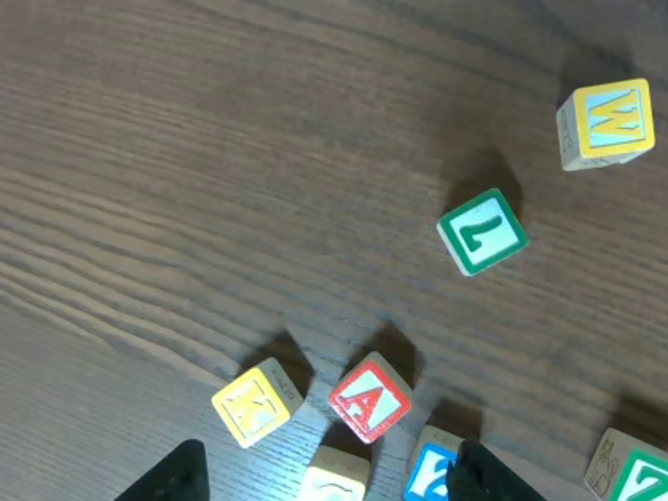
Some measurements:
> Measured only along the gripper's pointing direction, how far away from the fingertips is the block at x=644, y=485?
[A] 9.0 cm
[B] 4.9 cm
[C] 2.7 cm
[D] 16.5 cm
A
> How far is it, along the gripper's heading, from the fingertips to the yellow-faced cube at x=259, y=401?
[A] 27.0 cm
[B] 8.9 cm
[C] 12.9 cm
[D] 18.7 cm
C
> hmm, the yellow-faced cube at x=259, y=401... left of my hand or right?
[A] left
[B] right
A
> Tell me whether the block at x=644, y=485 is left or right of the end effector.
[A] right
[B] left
A
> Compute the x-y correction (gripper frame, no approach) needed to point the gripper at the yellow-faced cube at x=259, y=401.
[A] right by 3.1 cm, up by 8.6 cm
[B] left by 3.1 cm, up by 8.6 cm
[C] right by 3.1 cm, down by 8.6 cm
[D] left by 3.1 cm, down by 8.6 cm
D
